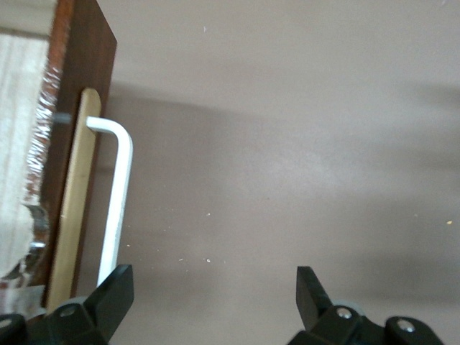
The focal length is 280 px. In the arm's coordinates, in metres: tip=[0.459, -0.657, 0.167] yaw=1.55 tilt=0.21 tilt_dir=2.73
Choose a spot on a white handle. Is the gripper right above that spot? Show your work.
White handle: pixel (99, 125)
Going straight down, the gripper lands at: (213, 241)
Offset right in the image ~ -0.076 m
Offset up in the image ~ 0.100 m
Image right, in the arm's axes = (cos(yaw), sin(yaw)) = (cos(1.55), sin(1.55)) = (0.021, 1.000)
Image up, in the arm's axes = (-sin(yaw), cos(yaw)) = (-1.000, 0.021)
Move = offset right * image right + offset up * image up = -0.076 * (0.021, 1.000) + 0.100 * (-1.000, 0.021) = (-0.102, -0.074) m
Goal = tip + move = (0.459, -0.657) + (-0.102, -0.074) = (0.357, -0.731) m
Distance to move = sqrt((-0.102)**2 + (-0.074)**2) = 0.126 m
Lined up (within 0.02 m)? 0.126 >= 0.02, so no
